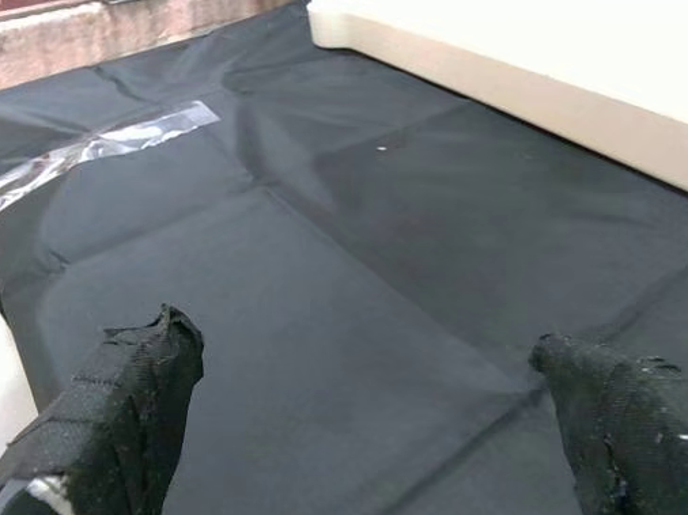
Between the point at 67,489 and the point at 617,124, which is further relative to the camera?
the point at 617,124

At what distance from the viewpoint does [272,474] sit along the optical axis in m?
0.181

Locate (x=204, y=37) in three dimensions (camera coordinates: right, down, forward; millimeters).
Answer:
(-138, -218, 570)

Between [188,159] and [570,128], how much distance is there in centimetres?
23.9

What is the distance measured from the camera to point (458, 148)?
36.1 cm

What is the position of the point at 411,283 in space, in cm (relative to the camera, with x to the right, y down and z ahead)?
(3.1, 1.2, 25.6)

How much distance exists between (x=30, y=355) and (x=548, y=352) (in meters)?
0.204

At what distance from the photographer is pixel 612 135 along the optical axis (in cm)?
32.8

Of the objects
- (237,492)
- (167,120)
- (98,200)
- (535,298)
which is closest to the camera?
(237,492)

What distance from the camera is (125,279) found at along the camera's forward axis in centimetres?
26.4

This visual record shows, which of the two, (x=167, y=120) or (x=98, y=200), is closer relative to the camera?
(x=98, y=200)

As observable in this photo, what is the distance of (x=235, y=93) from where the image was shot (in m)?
0.450

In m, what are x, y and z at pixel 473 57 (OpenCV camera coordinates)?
(0.091, -0.138, 0.400)

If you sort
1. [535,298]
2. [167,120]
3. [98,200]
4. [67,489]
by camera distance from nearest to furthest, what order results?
1. [67,489]
2. [535,298]
3. [98,200]
4. [167,120]

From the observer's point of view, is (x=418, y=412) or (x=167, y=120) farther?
(x=167, y=120)

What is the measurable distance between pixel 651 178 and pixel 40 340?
1.052 feet

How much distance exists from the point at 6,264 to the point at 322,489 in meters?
0.199

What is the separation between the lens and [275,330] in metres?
0.235

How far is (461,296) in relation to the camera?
0.246 metres

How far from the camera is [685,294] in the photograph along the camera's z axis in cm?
23.9

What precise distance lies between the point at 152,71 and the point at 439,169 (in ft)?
0.984

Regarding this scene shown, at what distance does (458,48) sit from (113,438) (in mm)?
396

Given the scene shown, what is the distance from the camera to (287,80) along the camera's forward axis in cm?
47.2
